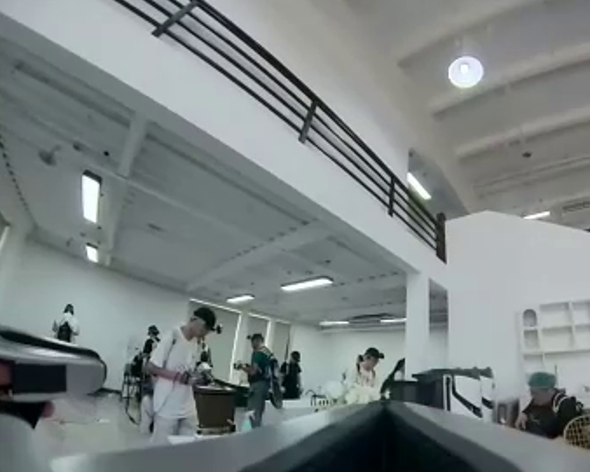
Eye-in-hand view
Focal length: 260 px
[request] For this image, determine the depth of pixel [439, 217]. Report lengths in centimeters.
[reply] That's 472.5 centimeters.
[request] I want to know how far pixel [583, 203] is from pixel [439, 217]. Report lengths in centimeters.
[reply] I get 584.2 centimeters.
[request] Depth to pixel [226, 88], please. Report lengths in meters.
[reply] Somewhere near 2.112 meters.
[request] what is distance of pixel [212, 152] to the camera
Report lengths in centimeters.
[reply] Approximately 208.4 centimeters.
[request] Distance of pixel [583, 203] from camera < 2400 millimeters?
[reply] no
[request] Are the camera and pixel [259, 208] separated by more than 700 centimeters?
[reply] no
